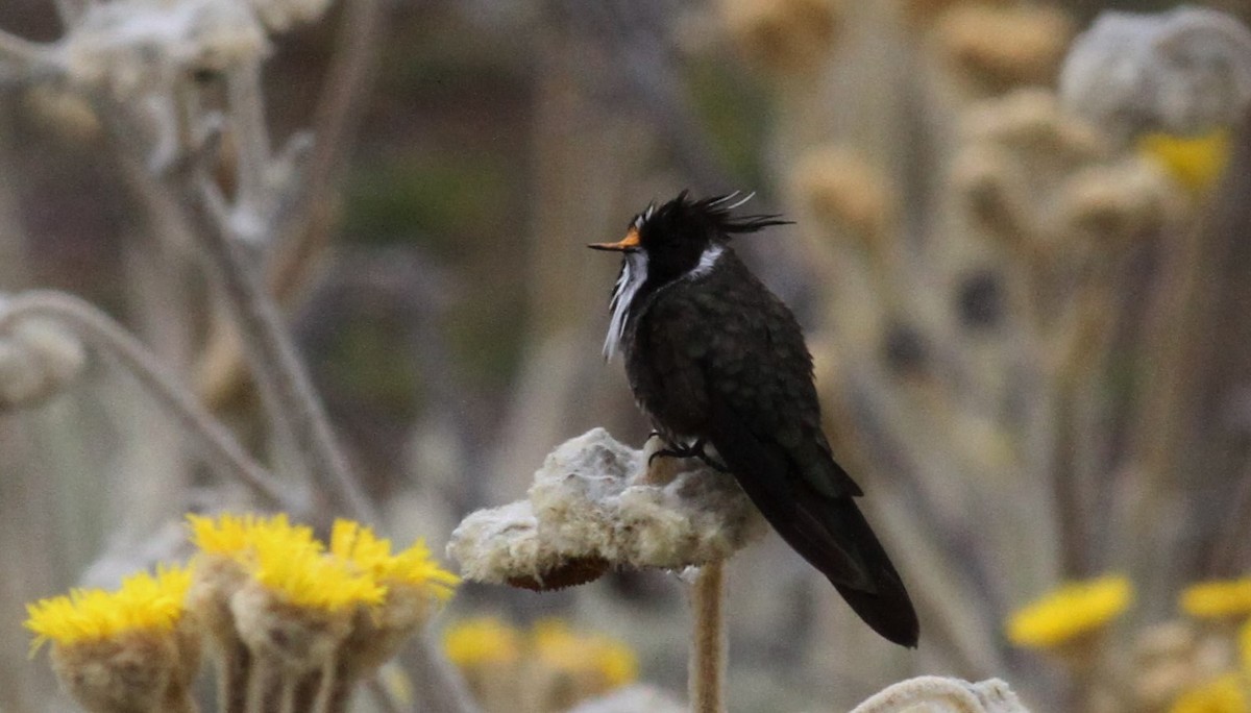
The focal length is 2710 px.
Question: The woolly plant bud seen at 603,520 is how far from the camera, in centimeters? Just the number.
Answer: 50.5

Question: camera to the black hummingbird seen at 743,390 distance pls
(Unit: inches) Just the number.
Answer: 22.0

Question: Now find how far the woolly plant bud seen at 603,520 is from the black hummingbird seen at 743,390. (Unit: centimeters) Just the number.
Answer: 6.5

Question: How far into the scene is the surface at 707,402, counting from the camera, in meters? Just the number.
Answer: 0.555

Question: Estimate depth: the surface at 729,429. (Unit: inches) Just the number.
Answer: 21.6

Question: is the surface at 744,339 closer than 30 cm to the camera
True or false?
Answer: false

